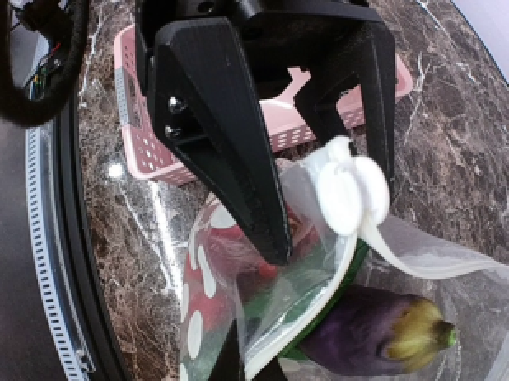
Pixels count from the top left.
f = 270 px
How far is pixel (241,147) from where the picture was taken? 7.2cm
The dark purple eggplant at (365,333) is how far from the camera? 13.1cm
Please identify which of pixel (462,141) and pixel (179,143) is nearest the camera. Pixel (179,143)
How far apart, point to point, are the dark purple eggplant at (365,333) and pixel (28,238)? 45.9cm
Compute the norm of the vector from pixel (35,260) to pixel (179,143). 39.2cm
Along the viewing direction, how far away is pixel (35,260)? 32.2cm
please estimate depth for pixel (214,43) 6.5cm
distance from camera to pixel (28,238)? 33.0cm
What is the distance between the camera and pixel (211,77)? 6.6cm
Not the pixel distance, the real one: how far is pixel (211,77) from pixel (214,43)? 1.0cm
